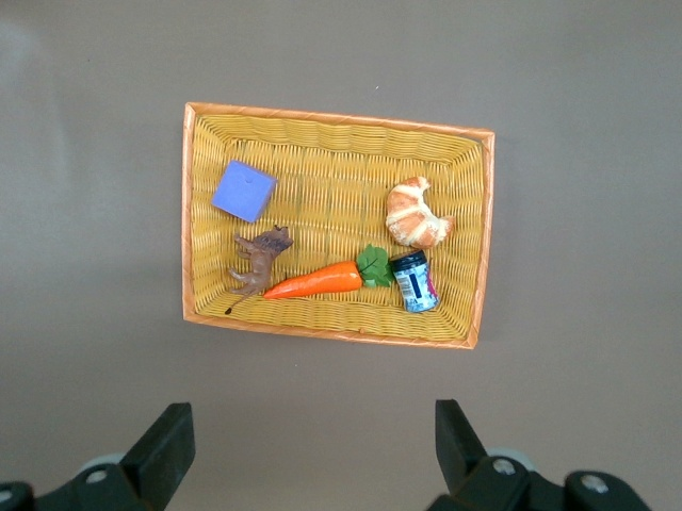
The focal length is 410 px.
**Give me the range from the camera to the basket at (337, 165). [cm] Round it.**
58 cm

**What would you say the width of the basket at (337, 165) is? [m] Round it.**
0.39 m

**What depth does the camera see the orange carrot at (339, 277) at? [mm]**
565 mm

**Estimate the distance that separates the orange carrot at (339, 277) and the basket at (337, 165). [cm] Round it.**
16 cm

